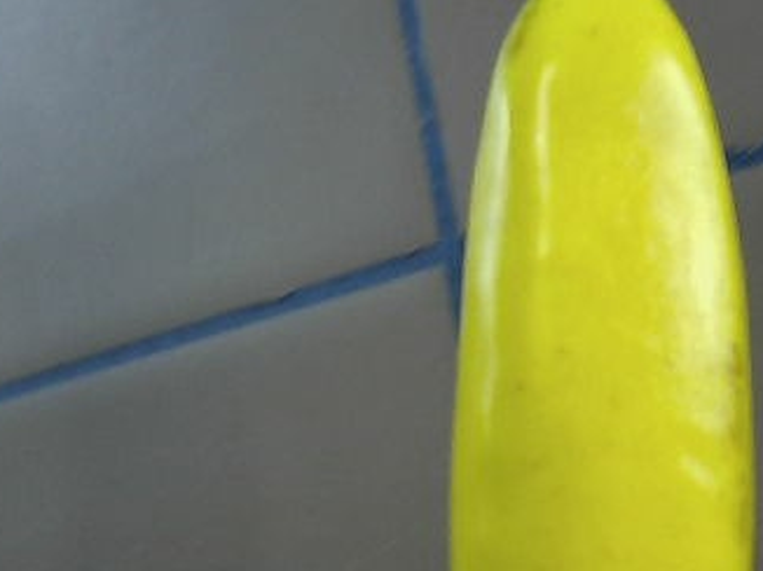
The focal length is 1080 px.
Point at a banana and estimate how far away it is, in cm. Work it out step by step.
Pixel: (600, 424)
Edge pixels: (457, 407), (750, 407)
Apparent size = 750 − 457 = 293 px
Real size ≈ 3.7 cm
Distance from the camera = focal length × real size / apparent size = 1080 × 3.7 / 293 = 13.6 cm
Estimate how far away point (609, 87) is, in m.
0.140
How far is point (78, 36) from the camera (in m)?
0.591
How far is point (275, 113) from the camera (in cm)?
51.2
